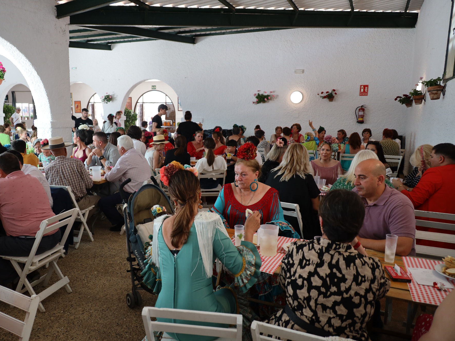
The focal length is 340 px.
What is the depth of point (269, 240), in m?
2.107
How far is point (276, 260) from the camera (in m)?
2.043
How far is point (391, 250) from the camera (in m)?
2.021
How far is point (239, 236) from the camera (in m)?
2.240
